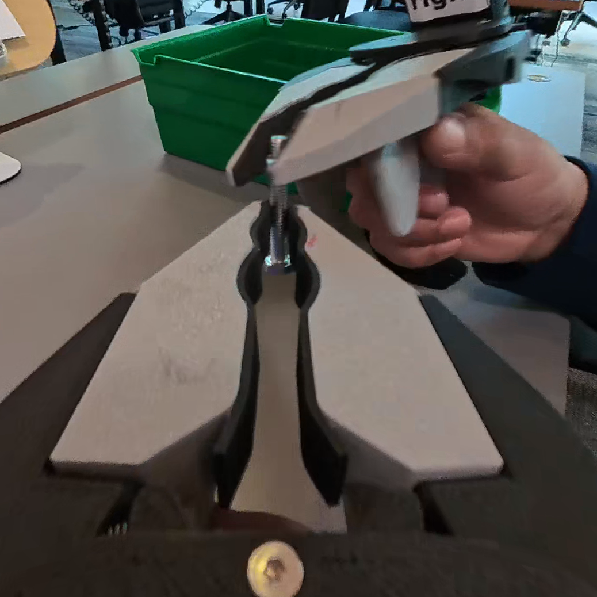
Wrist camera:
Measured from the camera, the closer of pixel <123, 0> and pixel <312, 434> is pixel <312, 434>.
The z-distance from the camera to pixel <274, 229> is 13 cm.
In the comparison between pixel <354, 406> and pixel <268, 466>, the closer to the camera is pixel <354, 406>.
